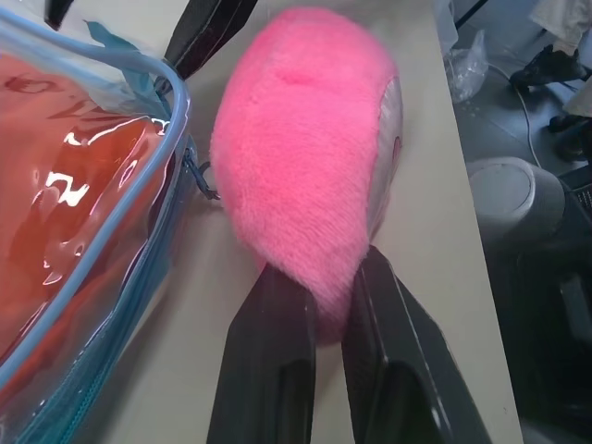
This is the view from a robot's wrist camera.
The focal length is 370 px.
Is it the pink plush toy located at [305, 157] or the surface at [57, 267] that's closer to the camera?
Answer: The pink plush toy located at [305, 157]
